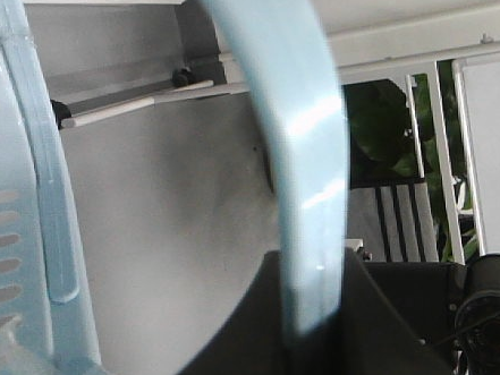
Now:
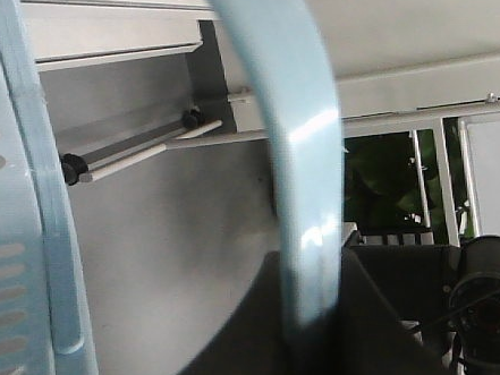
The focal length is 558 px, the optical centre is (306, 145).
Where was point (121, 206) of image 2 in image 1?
[109, 159]
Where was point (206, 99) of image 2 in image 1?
[197, 59]
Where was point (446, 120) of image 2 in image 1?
[440, 63]
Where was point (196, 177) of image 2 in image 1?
[188, 137]
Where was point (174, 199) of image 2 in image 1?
[164, 158]
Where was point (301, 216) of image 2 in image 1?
moved
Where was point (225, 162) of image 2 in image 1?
[217, 125]
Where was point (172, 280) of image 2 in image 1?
[163, 239]
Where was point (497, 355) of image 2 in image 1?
moved
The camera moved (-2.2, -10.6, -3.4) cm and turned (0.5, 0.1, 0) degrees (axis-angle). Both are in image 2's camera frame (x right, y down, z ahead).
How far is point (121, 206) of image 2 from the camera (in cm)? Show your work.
Match in image 1: (109, 159)
Lens distortion: small
Corrected for the turn = (109, 159) rotated by (-0.5, -0.1, 0) degrees = (108, 164)
Parallax in y = 164 - 206 = -42 px
Pixels from centre = 164 - 145 = 19 px
Depth = (focal length · move down - pixels from centre · move ahead) / parallax = (558 · (-10.6) - 19 · (-3.4)) / (-42) = (-5914.8 - (-64.6)) / (-42) = -5850.2 / (-42) = 139.3 cm
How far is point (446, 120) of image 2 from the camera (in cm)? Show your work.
Match in image 1: (440, 63)
Lens distortion: small
Corrected for the turn = (440, 63) rotated by (-0.5, -0.1, 0) degrees = (439, 68)
Parallax in y = 68 - 120 = -52 px
Pixels from centre = 68 - 145 = -77 px
Depth = (focal length · move down - pixels from centre · move ahead) / parallax = (558 · (-10.6) - (-77) · (-3.4)) / (-52) = (-5914.8 - 261.8) / (-52) = -6176.6 / (-52) = 118.8 cm
